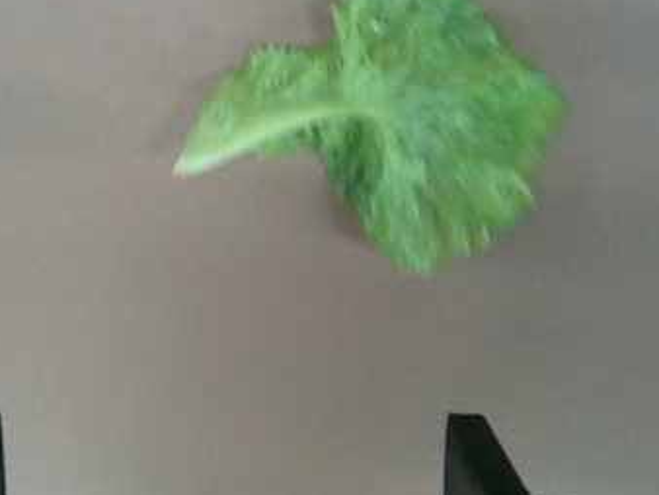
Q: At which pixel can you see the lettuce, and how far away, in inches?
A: column 402, row 123, 13.5 inches
